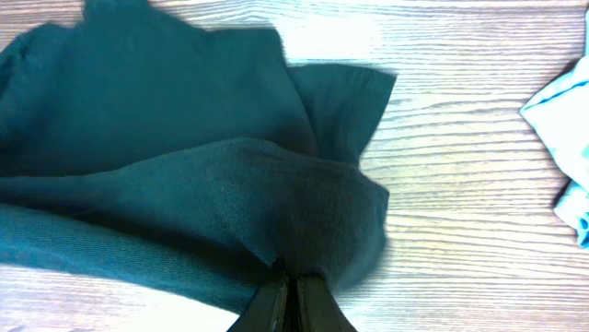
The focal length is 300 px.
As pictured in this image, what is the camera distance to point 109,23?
1.005ft

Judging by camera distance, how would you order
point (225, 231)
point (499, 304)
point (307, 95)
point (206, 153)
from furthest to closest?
point (499, 304), point (307, 95), point (206, 153), point (225, 231)

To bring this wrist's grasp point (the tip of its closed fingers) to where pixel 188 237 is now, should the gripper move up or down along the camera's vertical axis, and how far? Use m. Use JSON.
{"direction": "down", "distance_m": 0.029}

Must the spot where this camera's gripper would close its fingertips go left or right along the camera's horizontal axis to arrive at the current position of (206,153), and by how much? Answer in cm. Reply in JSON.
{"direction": "left", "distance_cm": 8.0}

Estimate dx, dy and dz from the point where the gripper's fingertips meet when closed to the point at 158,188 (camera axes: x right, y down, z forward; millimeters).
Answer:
(-124, -13, 182)

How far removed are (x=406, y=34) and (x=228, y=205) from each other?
235 millimetres

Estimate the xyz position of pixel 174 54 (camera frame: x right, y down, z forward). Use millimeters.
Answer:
(-121, -113, 307)

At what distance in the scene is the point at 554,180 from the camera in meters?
0.304

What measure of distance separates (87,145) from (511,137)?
450 millimetres

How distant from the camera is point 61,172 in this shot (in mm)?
335

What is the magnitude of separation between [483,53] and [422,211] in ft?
0.554

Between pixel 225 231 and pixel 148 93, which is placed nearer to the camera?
pixel 225 231

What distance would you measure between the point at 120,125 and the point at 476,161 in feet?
1.247

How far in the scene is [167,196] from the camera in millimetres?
273

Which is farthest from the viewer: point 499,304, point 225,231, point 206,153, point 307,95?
point 499,304

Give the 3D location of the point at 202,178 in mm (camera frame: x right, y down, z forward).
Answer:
(-81, 12, 269)

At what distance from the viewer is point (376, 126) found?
30.6 cm

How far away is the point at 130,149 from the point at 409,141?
0.982 ft

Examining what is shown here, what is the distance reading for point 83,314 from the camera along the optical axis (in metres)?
0.373

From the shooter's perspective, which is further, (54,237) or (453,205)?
(453,205)

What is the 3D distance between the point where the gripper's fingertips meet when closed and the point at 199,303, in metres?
0.315

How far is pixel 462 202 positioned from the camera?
315 millimetres

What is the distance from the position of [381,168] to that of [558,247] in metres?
0.208

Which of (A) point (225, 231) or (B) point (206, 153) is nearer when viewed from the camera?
(A) point (225, 231)

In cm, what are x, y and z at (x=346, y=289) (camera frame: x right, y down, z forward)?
(6.3, 14.2, 34.1)

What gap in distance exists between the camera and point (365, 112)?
0.986ft

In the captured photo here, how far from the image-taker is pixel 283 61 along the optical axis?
0.301 metres
